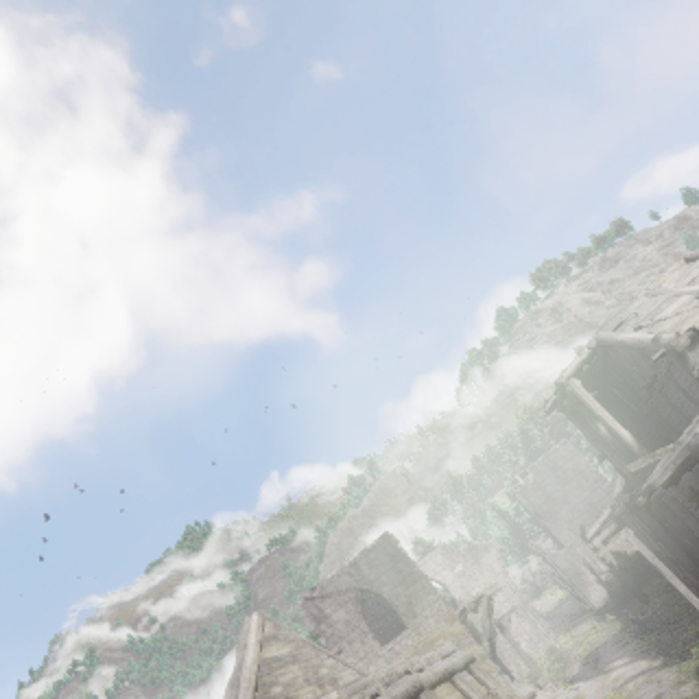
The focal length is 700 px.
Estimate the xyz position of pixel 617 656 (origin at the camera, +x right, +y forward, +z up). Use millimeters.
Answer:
(13083, 36738, -15524)

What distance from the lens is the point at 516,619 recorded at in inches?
2202

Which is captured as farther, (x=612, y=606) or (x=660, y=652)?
(x=612, y=606)

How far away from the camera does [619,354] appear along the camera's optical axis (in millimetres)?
29757

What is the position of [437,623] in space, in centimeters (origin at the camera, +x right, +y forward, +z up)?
(401, 3413, -1331)

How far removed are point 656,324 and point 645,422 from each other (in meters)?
7.82

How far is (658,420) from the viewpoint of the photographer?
32.0 m

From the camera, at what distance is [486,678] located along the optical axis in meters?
24.1

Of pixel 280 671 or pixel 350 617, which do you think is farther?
pixel 350 617

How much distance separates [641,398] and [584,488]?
28.7 meters

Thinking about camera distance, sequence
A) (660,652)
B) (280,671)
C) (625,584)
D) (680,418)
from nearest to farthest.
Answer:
(280,671)
(680,418)
(660,652)
(625,584)

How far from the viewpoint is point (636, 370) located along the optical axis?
29451 millimetres

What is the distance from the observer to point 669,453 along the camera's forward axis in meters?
12.6

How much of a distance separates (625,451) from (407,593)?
12302mm

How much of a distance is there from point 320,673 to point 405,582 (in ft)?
50.1

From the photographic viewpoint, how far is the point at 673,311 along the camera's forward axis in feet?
87.6

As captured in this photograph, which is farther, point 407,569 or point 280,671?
point 407,569

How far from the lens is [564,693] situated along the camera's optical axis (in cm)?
3609

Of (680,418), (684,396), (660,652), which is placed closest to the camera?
(684,396)

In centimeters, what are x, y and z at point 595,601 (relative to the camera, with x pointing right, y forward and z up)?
(1803, 5514, -1922)

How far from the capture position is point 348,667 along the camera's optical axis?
72.7 feet

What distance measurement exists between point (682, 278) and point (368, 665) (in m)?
22.2

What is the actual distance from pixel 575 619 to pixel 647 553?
32808 millimetres
